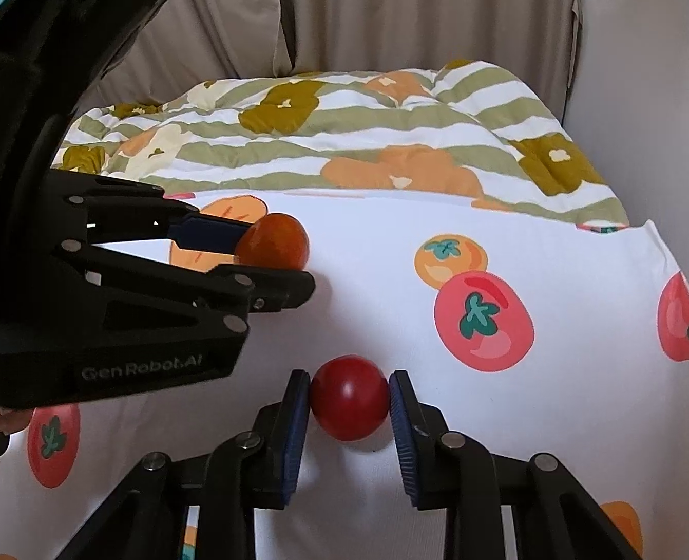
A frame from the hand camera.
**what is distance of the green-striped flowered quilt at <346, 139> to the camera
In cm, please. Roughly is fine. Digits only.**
62

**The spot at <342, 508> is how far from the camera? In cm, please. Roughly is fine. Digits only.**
11

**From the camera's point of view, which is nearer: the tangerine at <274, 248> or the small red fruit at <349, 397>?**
small red fruit

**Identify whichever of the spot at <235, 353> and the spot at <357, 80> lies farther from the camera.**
spot at <357, 80>

